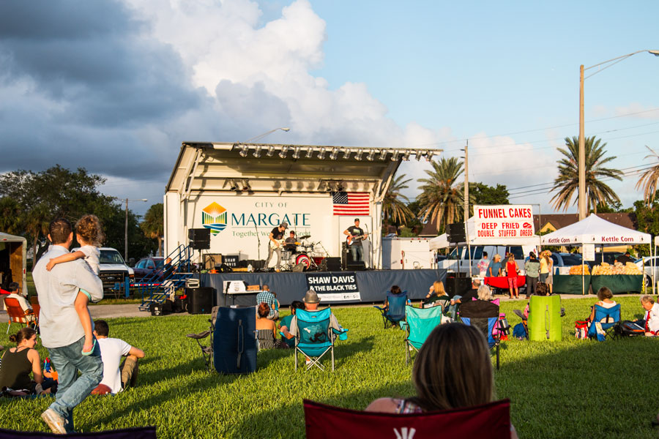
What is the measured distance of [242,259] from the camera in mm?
21172

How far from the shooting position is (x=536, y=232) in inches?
2635

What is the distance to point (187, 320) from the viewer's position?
48.4ft

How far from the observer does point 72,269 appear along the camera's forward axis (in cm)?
430

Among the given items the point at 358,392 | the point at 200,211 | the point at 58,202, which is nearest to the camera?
the point at 358,392

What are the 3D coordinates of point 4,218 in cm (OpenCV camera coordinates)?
(-2403, -8, 4403)

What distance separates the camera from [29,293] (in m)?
25.3

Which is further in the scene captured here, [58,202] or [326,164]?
[58,202]

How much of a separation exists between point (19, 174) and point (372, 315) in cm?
4619

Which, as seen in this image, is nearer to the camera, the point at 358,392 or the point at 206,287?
the point at 358,392

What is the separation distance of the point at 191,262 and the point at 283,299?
13.4ft

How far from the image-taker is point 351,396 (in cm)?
627

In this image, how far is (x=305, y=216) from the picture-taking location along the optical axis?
72.4ft

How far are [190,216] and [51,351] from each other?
16.3 metres

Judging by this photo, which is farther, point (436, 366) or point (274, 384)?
point (274, 384)

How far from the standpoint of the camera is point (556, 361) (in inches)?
326

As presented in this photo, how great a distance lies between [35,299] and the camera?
1110 cm

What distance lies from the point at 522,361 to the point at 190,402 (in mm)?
4657

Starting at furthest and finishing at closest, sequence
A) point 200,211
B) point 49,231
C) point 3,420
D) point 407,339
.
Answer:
point 200,211, point 407,339, point 3,420, point 49,231

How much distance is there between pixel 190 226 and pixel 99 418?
15364 millimetres

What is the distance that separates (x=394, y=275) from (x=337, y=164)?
4.93 m

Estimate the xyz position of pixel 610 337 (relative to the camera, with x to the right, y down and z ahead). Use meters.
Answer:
(4.89, 2.06, 10.35)

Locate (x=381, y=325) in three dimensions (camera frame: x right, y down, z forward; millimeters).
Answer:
(1137, 2298, 12922)
